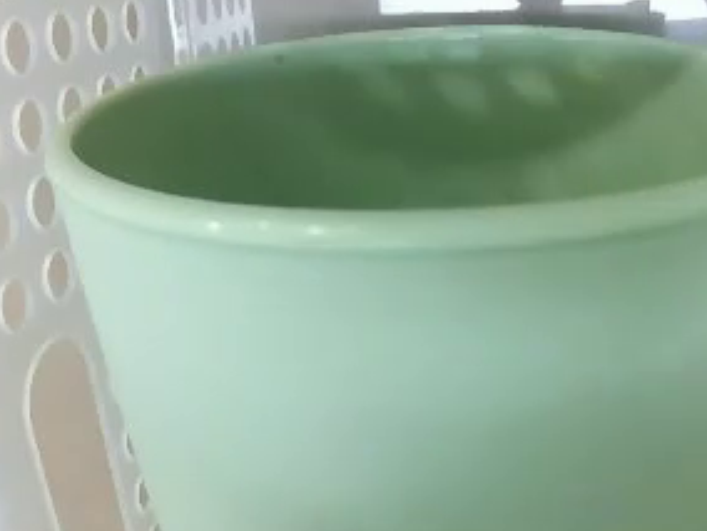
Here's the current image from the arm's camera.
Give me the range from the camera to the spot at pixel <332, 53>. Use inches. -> 4.7 inches
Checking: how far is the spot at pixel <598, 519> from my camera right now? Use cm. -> 7.2 centimetres
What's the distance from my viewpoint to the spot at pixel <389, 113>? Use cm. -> 12.2 centimetres
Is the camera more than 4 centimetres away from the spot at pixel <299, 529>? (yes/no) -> yes
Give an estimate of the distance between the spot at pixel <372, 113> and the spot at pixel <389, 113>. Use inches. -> 0.1 inches
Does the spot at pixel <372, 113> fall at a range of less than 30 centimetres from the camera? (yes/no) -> yes
